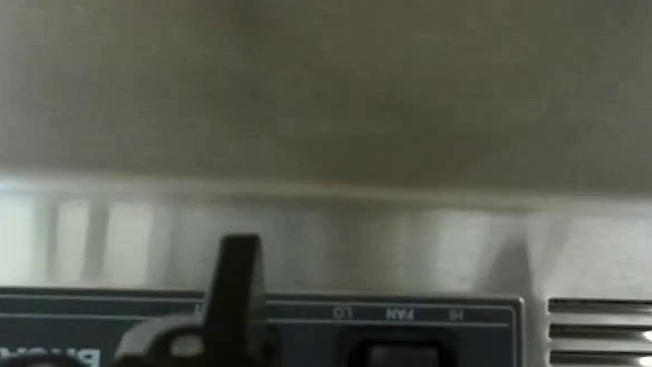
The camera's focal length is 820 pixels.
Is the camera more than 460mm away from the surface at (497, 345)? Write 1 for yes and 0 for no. 0
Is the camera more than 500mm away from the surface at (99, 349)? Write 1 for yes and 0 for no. 0
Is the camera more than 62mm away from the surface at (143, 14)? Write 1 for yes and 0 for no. 1
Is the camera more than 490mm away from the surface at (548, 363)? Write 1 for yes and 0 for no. 0
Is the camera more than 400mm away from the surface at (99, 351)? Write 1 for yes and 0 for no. 0
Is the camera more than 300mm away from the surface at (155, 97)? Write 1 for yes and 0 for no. 0
